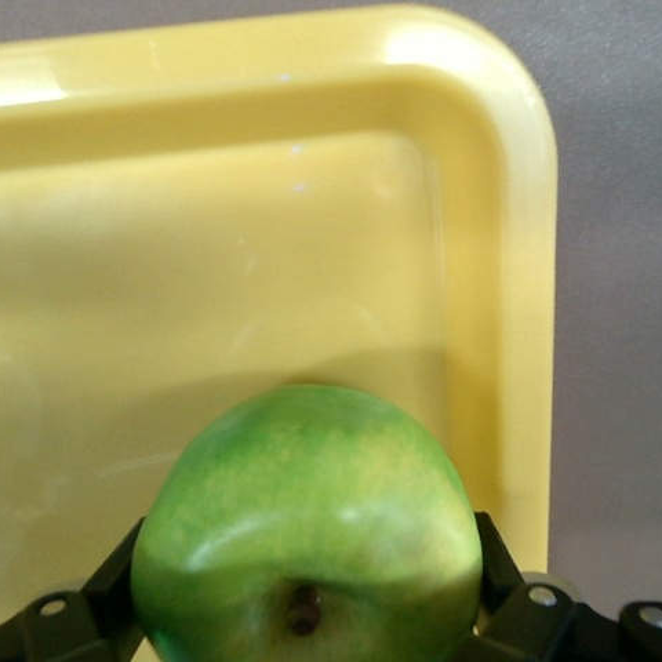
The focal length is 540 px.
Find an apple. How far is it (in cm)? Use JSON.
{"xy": [309, 534], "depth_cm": 10.4}
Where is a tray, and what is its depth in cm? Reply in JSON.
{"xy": [168, 221], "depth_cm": 14.4}
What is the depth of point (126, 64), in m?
0.107
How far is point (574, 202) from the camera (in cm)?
15.4
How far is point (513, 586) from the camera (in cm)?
11.3
